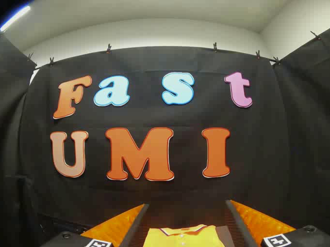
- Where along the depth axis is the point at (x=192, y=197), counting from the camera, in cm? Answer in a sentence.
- The estimated depth of the point at (x=192, y=197) from the camera is 79.9 cm.
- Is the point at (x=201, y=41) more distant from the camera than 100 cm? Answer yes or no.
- Yes
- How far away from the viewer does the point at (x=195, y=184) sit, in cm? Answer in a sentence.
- The camera sees the point at (x=195, y=184) at a depth of 82.2 cm.
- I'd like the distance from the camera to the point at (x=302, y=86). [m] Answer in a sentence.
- The point at (x=302, y=86) appears at a camera distance of 0.862 m.
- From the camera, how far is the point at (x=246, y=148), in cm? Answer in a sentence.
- The point at (x=246, y=148) has a depth from the camera of 89.6 cm.
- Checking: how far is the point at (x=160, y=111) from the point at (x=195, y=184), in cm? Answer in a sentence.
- The segment joining the point at (x=160, y=111) and the point at (x=195, y=184) has a length of 53.2 cm.
